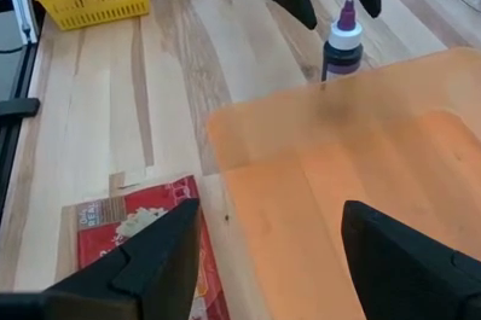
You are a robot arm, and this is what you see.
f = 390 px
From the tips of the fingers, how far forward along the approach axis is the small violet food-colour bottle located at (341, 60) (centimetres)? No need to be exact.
About 26 centimetres.
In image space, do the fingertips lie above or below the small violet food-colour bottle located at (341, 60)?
In the photo, the fingertips are below the small violet food-colour bottle located at (341, 60).
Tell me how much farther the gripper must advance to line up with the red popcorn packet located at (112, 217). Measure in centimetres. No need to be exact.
The red popcorn packet located at (112, 217): 19 centimetres.
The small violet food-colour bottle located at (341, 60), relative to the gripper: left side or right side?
Easy: right.
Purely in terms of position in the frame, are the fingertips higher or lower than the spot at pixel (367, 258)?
The fingertips are higher in the frame.
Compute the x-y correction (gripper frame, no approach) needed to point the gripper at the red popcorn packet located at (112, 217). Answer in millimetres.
You'd move 114 millimetres left and 112 millimetres down.
